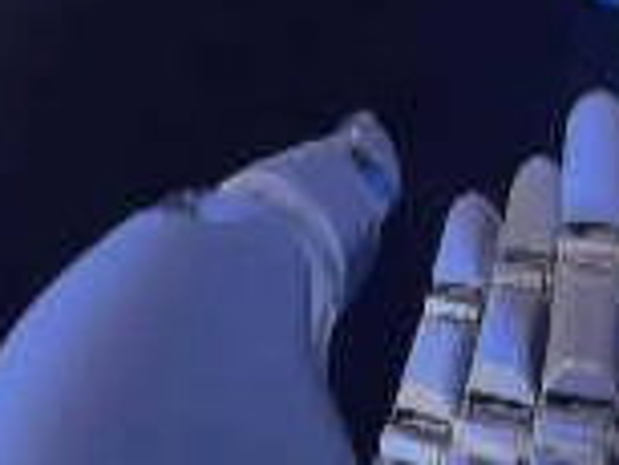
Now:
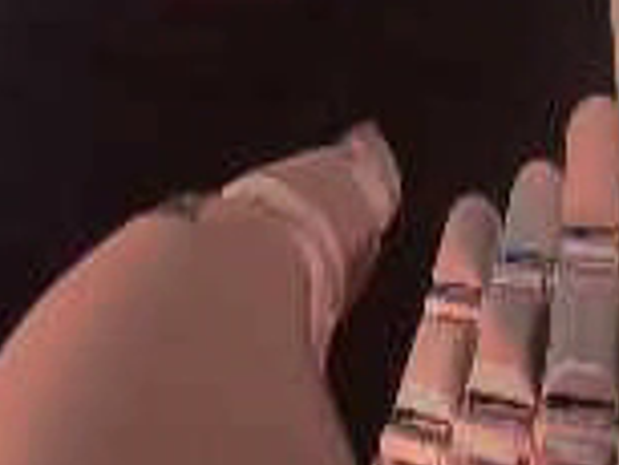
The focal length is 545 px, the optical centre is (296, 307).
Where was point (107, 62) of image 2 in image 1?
[146, 49]
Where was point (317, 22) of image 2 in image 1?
[359, 0]
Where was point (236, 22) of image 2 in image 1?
[277, 3]
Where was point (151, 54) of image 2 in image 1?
[191, 39]
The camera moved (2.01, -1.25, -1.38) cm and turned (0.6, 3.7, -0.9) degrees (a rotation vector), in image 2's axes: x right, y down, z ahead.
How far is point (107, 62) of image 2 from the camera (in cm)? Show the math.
Same point in image 1: (146, 49)
Lens distortion: too large to triangulate
Depth: about 93.1 cm
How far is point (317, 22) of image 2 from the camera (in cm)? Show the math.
Same point in image 1: (359, 0)
Lens distortion: too large to triangulate
Depth: about 83.1 cm
